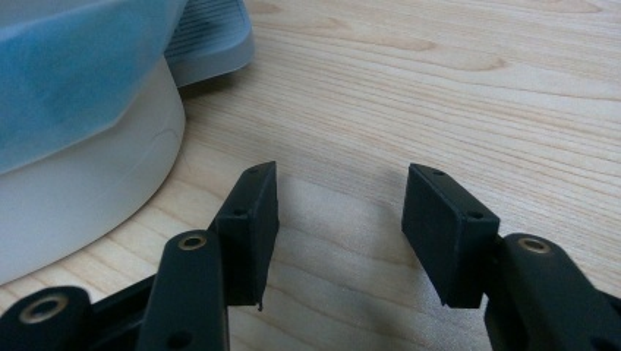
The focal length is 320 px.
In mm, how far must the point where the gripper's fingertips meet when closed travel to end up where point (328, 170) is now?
14

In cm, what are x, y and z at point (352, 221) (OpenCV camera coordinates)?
(1.5, 1.6, 11.3)

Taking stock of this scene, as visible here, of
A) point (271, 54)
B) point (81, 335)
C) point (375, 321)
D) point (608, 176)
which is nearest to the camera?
point (81, 335)

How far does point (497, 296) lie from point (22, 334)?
0.279 feet

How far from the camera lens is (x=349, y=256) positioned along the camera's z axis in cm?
10.6

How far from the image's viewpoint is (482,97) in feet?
0.464

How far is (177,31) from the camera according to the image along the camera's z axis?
117mm

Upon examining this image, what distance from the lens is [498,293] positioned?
6.7 centimetres

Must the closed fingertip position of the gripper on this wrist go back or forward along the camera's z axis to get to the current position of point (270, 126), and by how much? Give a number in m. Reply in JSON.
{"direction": "forward", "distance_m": 0.022}

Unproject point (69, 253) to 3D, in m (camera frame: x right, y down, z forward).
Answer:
(-0.078, 0.026, 0.103)

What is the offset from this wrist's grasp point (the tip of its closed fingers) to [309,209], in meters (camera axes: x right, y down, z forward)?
(-0.009, 0.006, 0.003)

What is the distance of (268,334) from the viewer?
0.095 m

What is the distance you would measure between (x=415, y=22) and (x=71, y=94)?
0.528 ft

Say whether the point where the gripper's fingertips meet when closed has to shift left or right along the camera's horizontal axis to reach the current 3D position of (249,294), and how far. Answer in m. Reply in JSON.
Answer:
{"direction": "left", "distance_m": 0.022}

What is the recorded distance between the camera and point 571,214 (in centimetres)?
11.3

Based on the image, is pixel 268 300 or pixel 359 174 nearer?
pixel 268 300

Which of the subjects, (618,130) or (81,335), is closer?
(81,335)

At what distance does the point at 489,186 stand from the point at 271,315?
91 mm

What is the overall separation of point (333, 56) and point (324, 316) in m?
0.118

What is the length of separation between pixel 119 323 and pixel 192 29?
10.1 cm

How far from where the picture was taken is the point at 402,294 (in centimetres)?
10.0

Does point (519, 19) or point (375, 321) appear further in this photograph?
point (519, 19)

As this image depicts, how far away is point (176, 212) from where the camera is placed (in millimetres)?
115

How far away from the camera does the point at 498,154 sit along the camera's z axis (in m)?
0.126

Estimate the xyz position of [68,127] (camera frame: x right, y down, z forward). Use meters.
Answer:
(-0.052, -0.010, 0.068)

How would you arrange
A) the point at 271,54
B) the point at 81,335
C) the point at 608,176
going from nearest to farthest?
the point at 81,335 < the point at 608,176 < the point at 271,54
